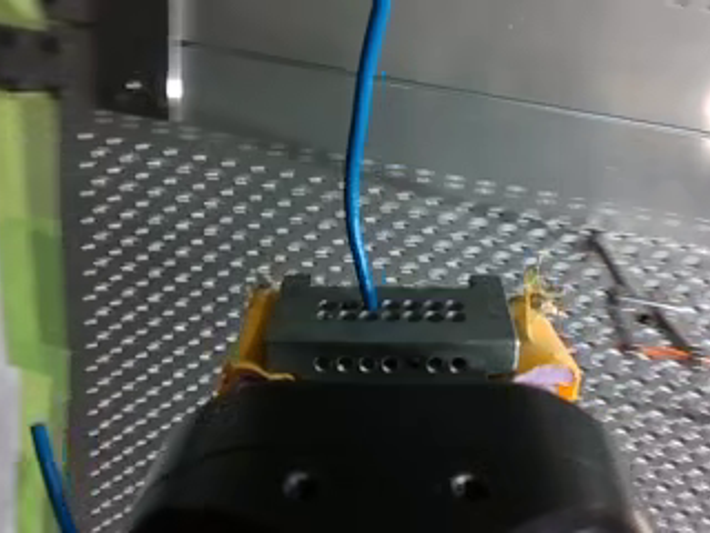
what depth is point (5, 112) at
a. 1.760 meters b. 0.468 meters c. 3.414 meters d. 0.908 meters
b
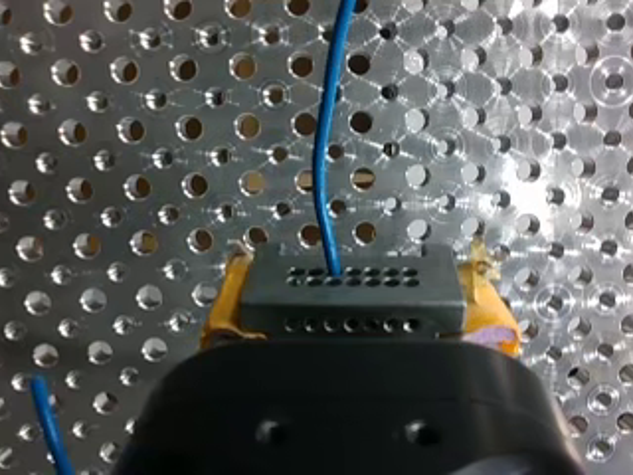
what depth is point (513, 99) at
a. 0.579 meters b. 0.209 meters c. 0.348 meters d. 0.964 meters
b
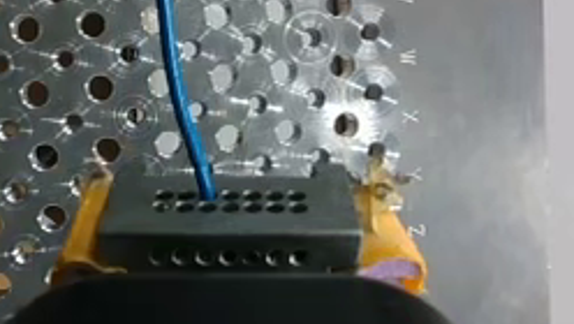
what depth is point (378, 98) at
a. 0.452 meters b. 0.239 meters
b
